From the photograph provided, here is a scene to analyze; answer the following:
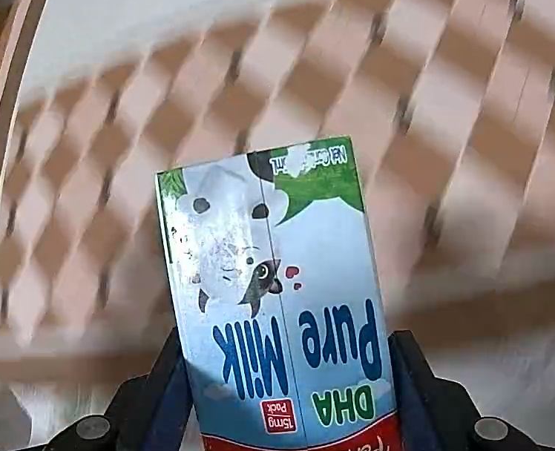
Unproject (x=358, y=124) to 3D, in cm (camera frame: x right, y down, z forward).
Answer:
(5.5, -6.9, 30.3)

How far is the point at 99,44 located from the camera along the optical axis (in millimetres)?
421

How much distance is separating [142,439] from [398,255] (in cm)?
21.6

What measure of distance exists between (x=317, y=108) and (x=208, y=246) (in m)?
0.231

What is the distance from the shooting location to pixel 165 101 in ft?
1.191

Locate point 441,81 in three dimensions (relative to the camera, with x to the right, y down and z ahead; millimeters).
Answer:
(114, -101, 295)

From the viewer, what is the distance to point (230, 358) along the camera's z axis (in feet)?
0.339

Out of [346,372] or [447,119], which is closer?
[346,372]

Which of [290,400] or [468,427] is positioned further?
[290,400]

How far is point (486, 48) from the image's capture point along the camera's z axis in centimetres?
29.3

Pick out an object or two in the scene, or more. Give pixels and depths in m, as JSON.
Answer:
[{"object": "tablecloth", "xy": [517, 76], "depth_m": 0.279}]

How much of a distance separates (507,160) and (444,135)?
45 mm

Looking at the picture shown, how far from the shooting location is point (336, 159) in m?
0.107

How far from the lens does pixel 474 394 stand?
0.227 m

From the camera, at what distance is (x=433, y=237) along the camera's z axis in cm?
26.3

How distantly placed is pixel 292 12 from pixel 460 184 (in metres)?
0.204

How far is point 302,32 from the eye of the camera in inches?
13.56
